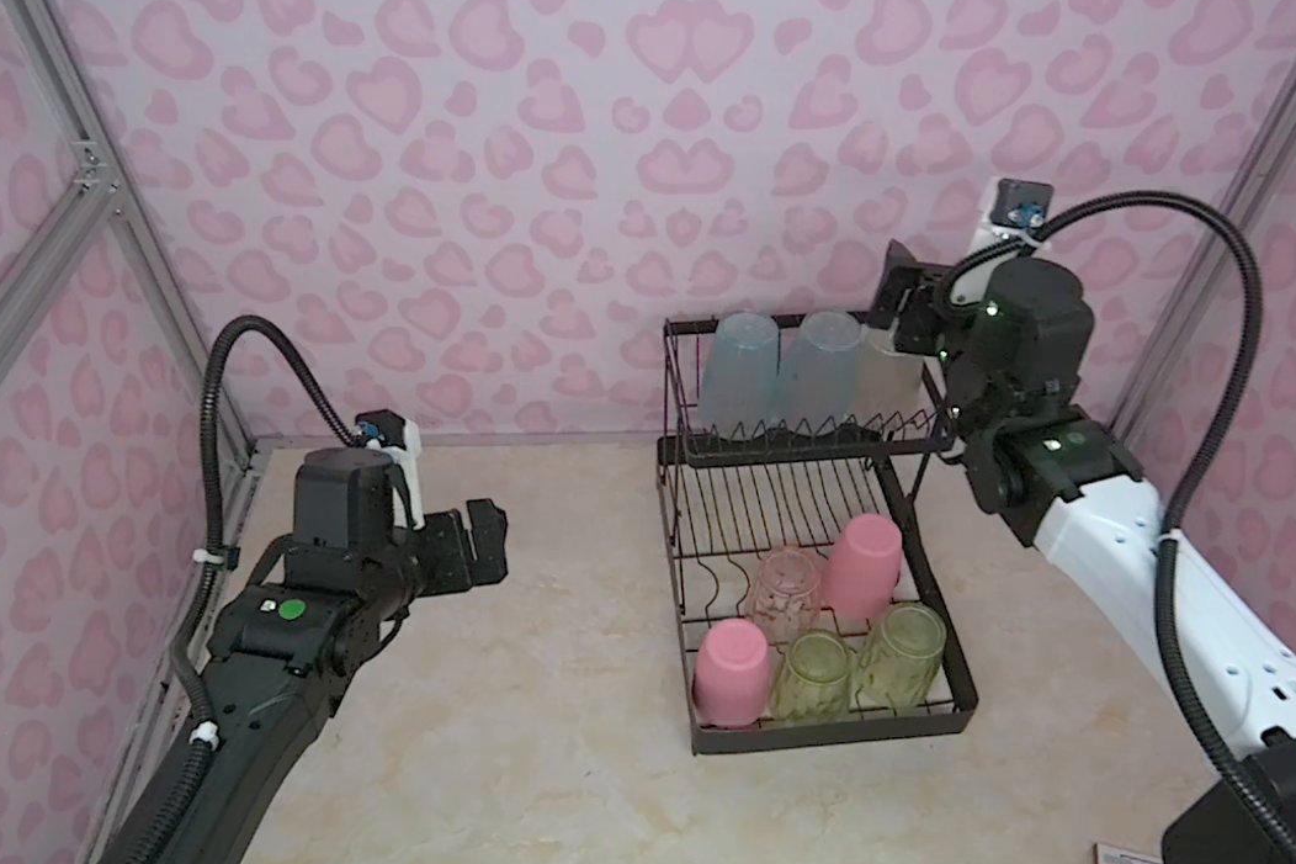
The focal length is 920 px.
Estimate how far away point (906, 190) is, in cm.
101.0
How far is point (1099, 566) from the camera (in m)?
0.551
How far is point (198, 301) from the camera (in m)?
1.095
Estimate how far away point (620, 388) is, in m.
1.207
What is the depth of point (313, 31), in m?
0.872
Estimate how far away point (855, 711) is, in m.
0.942
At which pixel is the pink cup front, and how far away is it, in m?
(734, 658), 0.876 m
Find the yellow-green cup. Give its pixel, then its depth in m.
(895, 382), 0.950 m
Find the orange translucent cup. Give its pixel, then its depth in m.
(787, 581), 1.017 m
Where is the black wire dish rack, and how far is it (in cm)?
(811, 577), 103.9 cm
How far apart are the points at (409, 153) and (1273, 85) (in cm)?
87.0
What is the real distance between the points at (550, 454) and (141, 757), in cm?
58.9
